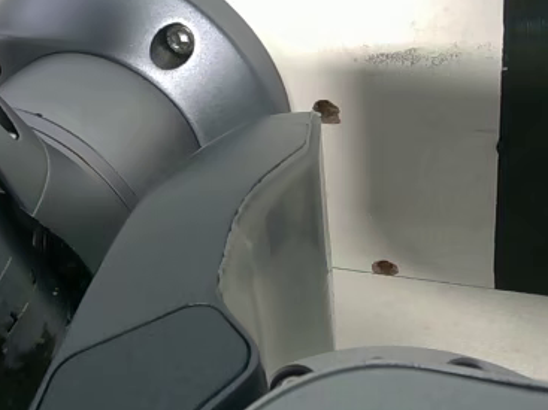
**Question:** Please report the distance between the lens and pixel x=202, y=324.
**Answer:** It's about 7.4 centimetres away.

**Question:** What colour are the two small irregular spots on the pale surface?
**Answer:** They are brown.

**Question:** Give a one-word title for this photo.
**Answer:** Machinery

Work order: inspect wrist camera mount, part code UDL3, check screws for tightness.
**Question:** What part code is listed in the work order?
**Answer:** Part code UDL3

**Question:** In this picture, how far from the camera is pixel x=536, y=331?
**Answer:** Its depth is about 21.5 centimetres.

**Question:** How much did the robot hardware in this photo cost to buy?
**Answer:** The photo can't show what it cost, so I can't tell.

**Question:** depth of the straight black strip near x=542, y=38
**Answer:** The camera is 14.2 centimetres from the straight black strip near x=542, y=38.

